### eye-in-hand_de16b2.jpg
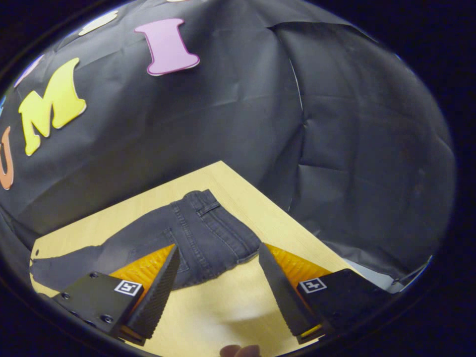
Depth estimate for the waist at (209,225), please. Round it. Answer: Around 26 cm
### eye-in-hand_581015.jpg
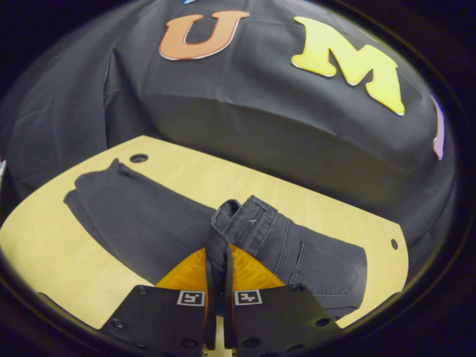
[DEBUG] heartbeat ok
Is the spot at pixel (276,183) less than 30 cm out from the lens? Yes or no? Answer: No
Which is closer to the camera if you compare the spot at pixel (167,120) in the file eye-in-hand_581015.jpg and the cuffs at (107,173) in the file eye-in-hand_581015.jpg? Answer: The cuffs at (107,173) in the file eye-in-hand_581015.jpg
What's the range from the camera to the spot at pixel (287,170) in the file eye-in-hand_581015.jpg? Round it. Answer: Around 48 cm
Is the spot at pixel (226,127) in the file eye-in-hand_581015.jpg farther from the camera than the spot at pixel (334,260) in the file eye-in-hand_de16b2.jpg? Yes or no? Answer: Yes
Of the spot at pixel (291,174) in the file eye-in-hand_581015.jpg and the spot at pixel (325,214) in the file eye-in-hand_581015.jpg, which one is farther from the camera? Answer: The spot at pixel (291,174) in the file eye-in-hand_581015.jpg
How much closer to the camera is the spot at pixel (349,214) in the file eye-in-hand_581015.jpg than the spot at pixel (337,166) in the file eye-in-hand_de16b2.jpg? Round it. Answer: 23 cm
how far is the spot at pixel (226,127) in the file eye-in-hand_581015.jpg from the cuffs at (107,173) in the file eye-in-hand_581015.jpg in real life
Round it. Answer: Around 35 cm
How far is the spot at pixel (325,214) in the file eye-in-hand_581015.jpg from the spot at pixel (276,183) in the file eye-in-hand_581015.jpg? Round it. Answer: Around 18 cm
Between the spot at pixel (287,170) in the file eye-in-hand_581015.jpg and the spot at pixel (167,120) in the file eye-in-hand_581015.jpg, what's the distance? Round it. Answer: Around 46 cm
